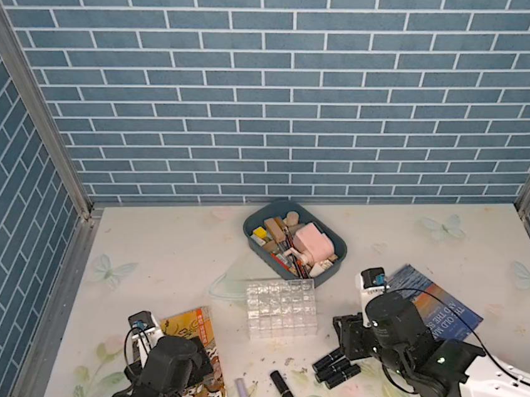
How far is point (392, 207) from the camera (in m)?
1.262
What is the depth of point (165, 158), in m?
1.157
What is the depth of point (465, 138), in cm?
110.8
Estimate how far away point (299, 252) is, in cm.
107.3
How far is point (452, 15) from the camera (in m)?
0.887
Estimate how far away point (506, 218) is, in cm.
122.3
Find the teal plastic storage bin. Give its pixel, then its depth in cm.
(289, 237), 111.8 cm
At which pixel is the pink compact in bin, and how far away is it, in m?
(309, 240), 1.068 m
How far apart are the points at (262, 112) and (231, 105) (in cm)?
7.2
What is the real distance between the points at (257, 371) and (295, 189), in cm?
50.8
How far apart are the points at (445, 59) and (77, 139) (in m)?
0.858
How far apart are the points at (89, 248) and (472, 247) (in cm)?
96.2
